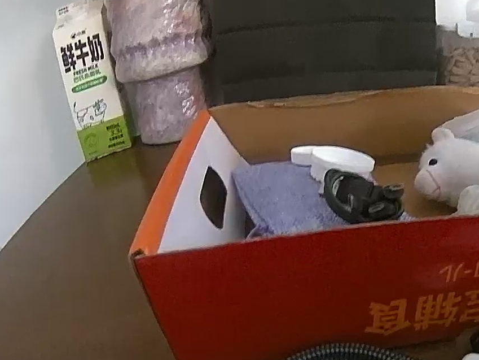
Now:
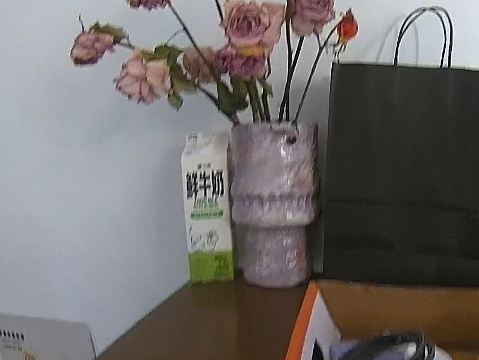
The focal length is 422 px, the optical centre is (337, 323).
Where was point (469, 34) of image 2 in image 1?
out of view
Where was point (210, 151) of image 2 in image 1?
[82, 17]
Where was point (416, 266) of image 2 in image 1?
[332, 86]
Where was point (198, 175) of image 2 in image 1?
[73, 46]
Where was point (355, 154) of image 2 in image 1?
out of view
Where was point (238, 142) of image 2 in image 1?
out of view
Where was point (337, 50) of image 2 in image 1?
out of view
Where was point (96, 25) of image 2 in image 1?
out of view
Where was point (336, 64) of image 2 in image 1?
out of view
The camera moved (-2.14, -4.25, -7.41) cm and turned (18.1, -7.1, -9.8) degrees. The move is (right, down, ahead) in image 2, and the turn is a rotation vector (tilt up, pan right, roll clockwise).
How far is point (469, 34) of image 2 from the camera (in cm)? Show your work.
Same point in image 1: out of view, so can't triangulate
Depth ≈ 51.9 cm
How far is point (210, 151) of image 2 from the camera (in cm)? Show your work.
Same point in image 1: (82, 17)
Lens distortion: too large to triangulate
Depth ≈ 57.4 cm
